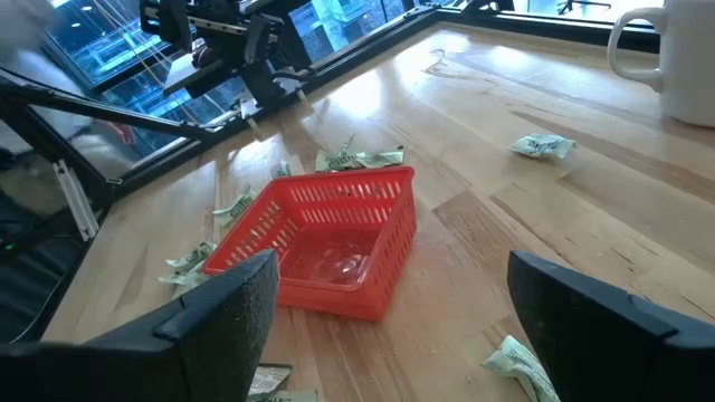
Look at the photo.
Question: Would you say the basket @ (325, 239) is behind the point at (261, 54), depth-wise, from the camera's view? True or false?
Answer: false

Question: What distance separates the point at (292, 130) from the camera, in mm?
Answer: I'd say 621mm.

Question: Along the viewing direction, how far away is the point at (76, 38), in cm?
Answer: Roughly 184.5cm from the viewpoint.

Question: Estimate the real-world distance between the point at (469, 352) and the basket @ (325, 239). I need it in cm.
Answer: I'd say 17.5cm.

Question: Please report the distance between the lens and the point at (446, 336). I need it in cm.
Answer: Depth: 22.7cm.

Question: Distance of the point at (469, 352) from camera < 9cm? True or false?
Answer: false

